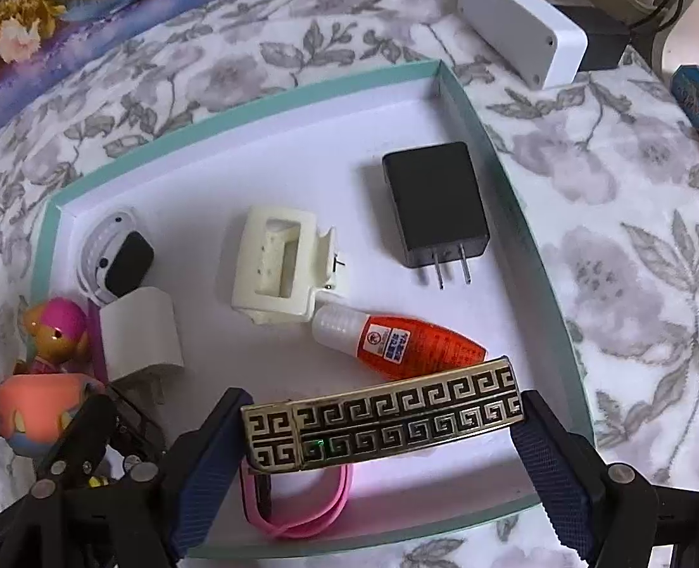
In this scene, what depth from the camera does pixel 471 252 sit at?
0.175 metres

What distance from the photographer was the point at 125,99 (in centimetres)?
28.5

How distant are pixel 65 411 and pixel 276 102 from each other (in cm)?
19.8

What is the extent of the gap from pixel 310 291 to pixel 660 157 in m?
0.239

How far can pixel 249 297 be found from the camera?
0.542ft

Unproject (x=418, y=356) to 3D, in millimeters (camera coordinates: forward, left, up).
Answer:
(154, -28, -29)

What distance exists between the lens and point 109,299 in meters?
0.190

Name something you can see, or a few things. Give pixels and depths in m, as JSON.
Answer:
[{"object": "white box", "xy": [523, 25], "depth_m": 0.193}, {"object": "pink wristband", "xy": [302, 506], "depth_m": 0.160}, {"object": "black charger", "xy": [435, 205], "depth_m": 0.167}, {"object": "red glue bottle", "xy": [403, 341], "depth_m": 0.157}]

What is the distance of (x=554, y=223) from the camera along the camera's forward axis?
0.610ft

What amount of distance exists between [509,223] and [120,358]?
203 mm

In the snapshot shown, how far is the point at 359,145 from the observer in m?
0.219

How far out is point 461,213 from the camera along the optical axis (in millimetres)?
164

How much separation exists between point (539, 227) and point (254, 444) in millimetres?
172

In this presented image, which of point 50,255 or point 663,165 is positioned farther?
point 50,255

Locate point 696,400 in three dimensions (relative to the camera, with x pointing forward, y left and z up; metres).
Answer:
(0.139, -0.184, -0.063)

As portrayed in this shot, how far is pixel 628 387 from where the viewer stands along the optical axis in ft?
0.497

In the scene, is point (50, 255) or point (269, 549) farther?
point (50, 255)

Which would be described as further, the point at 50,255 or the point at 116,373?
the point at 50,255
